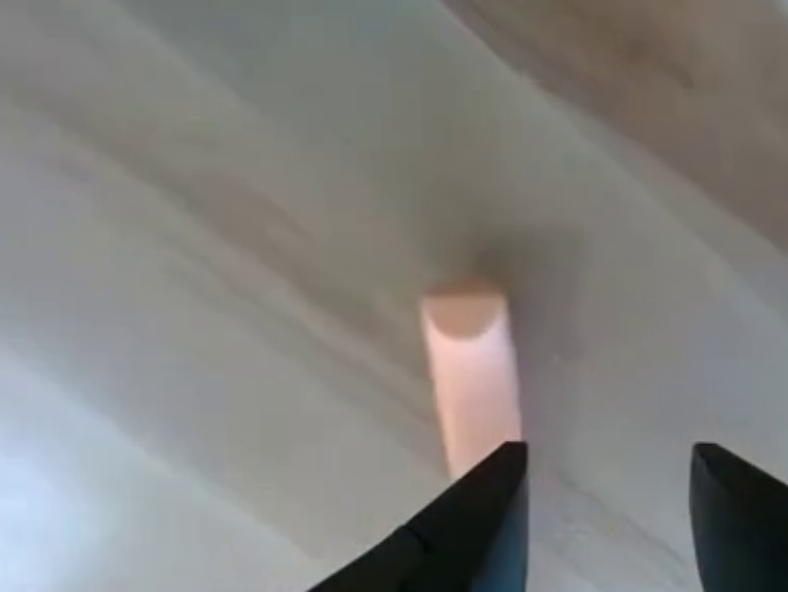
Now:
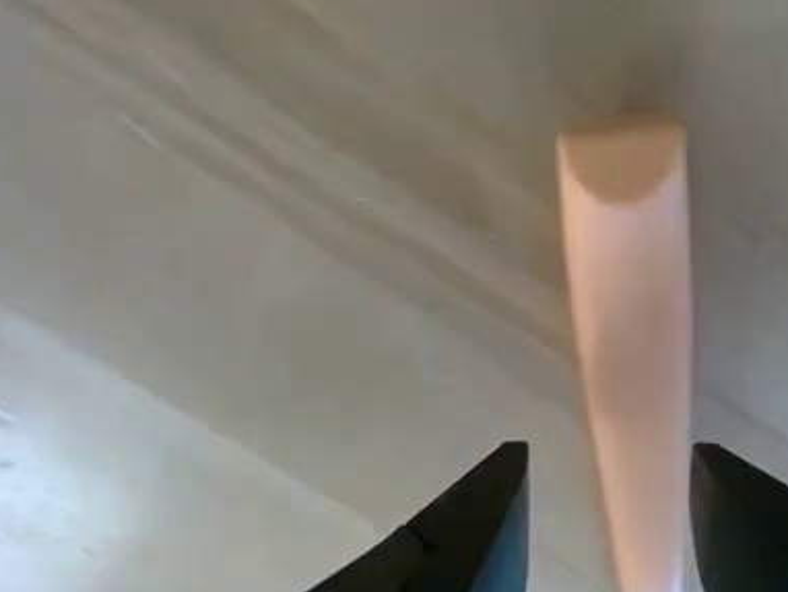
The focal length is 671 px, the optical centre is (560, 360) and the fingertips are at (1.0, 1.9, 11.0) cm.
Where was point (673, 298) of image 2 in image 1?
[505, 406]
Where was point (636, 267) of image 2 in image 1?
[476, 383]
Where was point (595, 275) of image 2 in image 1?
[448, 387]
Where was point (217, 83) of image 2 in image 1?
[190, 221]
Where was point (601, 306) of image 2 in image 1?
[455, 409]
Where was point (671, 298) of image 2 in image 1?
[504, 406]
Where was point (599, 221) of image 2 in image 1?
[448, 351]
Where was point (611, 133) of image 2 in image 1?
[454, 294]
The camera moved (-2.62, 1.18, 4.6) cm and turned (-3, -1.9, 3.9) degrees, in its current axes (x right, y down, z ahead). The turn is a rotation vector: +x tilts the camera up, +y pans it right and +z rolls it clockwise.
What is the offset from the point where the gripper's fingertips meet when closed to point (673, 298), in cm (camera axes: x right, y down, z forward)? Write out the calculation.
Match in image 1: (505, 406)
Lens distortion: small
Corrected for the turn = (505, 406) rotated by (3, 1.9, -3.9) degrees = (529, 374)
Parallax in x = 529 − 673 = -144 px
Pixels from centre = 529 − 560 = -31 px
Depth = (focal length × move right − pixels from centre × move ahead) ÷ parallax = (671 × (-2.62) − (-31) × 4.6) ÷ (-144) = (-1758.02 − (-142.6)) ÷ (-144) = -1615.42 ÷ (-144) = 11.2 cm
Right of the camera = (x − centre x) × depth ÷ focal length = (673 − 560) × 11.2 ÷ 671 = 1.9 cm
Down from the camera = (y − centre y) × depth ÷ focal length = (298 − 360) × 11.2 ÷ 671 = -1.0 cm
Offset = (right, down, depth) − fingertips = (1.9, -1.0, 11.2) − (1.0, 1.9, 11.0) = (0.9, -2.9, 0.2) cm
Between the fingers? no
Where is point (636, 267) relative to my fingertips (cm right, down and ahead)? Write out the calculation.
Match in image 1: (476, 383)
Lens distortion: small
Corrected for the turn = (476, 383) rotated by (3, 1.9, -3.9) degrees = (499, 353)
Parallax in x = 499 − 636 = -137 px
Pixels from centre = 499 − 560 = -61 px
Depth = (focal length × move right − pixels from centre × move ahead) ÷ parallax = (671 × (-2.62) − (-61) × 4.6) ÷ (-137) = (-1758.02 − (-280.6)) ÷ (-137) = -1477.42 ÷ (-137) = 10.8 cm
Right of the camera = (x − centre x) × depth ÷ focal length = (636 − 560) × 10.8 ÷ 671 = 1.2 cm
Down from the camera = (y − centre y) × depth ÷ focal length = (267 − 360) × 10.8 ÷ 671 = -1.5 cm
Offset = (right, down, depth) − fingertips = (1.2, -1.5, 10.8) − (1.0, 1.9, 11.0) = (0.2, -3.4, -0.2) cm
Between the fingers? no
